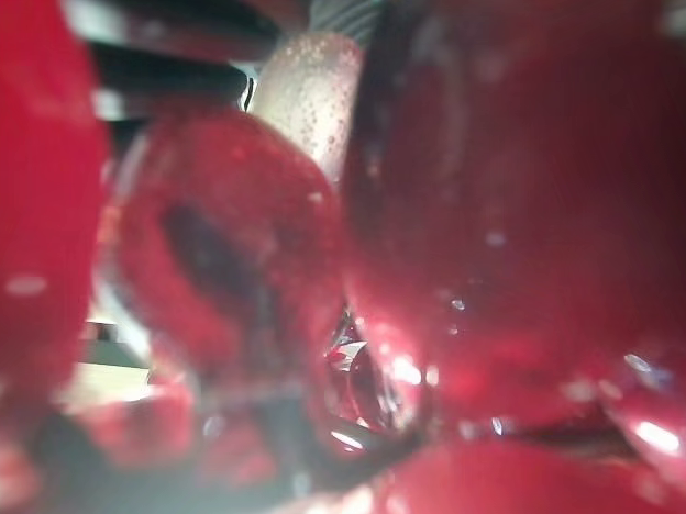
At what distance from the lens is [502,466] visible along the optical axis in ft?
0.28

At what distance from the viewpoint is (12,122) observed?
9.5cm

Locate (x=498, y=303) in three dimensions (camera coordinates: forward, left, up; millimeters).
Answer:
(102, -45, -14)

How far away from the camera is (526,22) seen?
95 mm

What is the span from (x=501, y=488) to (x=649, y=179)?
88 millimetres

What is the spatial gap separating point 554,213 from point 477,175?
0.076 feet

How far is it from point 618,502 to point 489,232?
7.0 cm

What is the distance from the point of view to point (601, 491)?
0.254ft

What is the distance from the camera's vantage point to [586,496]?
0.08 metres

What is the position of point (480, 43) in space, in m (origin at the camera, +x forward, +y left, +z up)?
(0.102, -0.038, 0.059)

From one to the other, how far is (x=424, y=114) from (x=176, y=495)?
14.4 centimetres

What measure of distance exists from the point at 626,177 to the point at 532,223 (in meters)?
0.03

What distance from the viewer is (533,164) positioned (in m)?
0.10

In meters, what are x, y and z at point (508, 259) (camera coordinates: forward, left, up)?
(0.102, -0.047, -0.001)

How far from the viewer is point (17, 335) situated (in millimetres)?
93

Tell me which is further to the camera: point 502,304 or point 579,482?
point 502,304

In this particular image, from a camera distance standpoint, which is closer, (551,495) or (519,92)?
(551,495)

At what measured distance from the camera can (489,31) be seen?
99 millimetres

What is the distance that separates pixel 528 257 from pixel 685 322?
0.04 metres

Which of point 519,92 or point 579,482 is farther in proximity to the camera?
point 519,92

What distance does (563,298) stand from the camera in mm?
99
